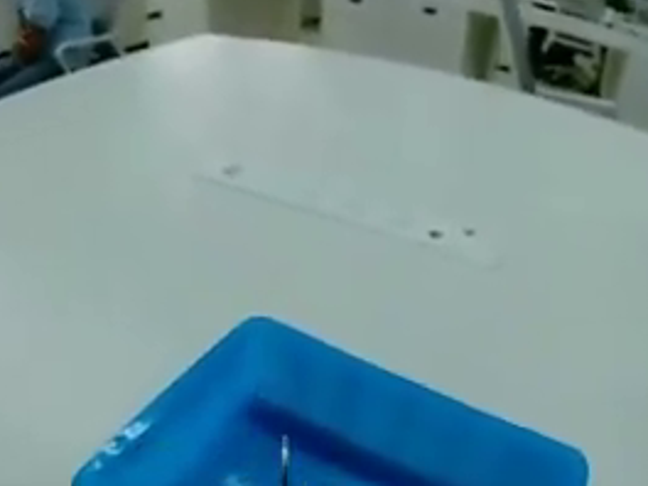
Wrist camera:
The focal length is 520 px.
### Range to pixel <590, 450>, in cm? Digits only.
24.6

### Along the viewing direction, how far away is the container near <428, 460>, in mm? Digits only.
220

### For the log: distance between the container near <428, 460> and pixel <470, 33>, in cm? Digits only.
241.0

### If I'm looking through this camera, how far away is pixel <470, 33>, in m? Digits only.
2.266

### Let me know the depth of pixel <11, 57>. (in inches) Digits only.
67.3

